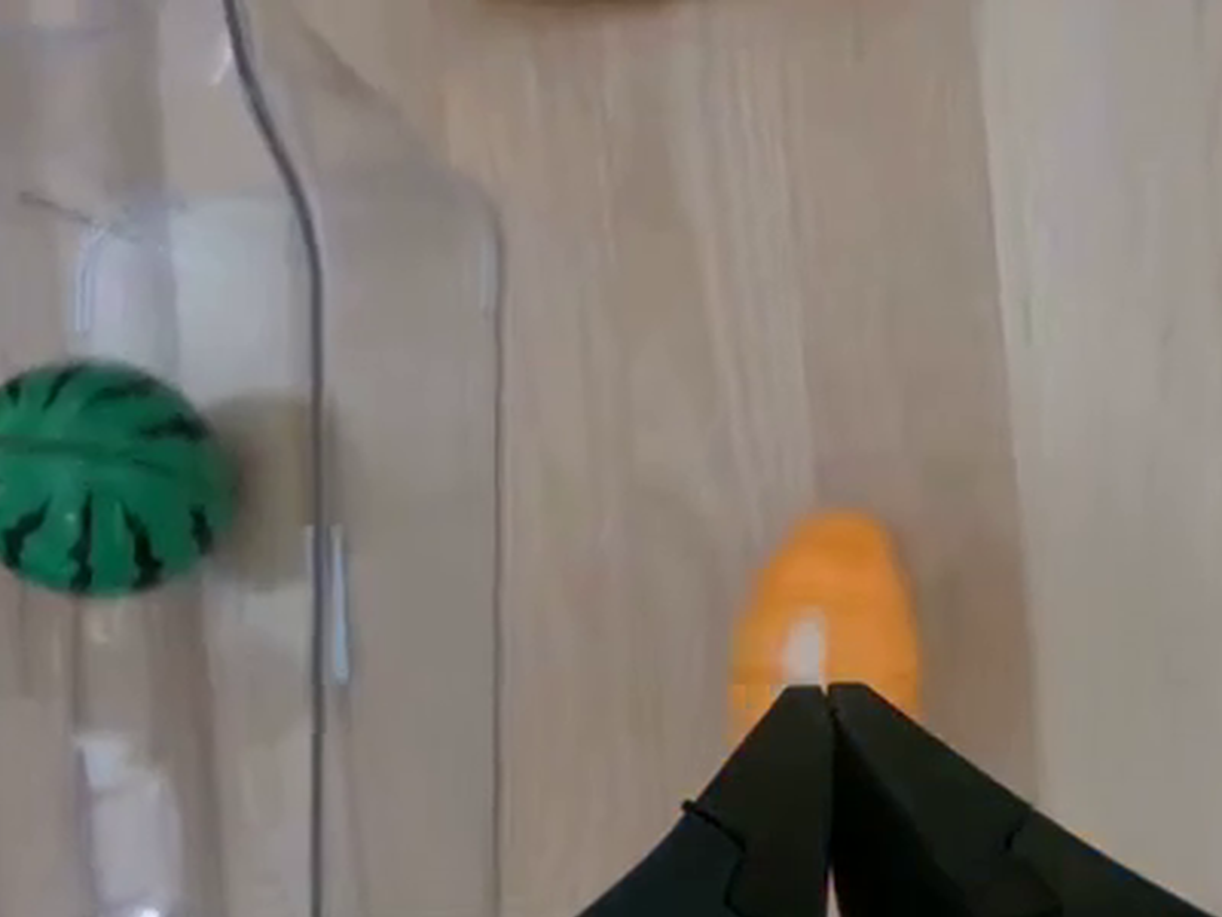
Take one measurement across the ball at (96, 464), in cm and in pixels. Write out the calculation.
Real size ≈ 5.7 cm
Edges: (96, 362), (96, 594)
Size in pixels = 594 - 362 = 232 px
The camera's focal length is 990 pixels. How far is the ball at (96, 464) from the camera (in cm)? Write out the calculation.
Distance from the camera = focal length * real size / size in pixels = 990 * 5.7 / 232 = 24.3 cm
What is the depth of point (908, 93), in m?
0.232
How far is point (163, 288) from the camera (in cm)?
29.2
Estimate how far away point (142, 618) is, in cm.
29.7
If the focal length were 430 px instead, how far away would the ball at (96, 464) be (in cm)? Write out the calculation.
Distance from the camera = focal length * real size / size in pixels = 430 * 5.7 / 232 = 10.6 cm
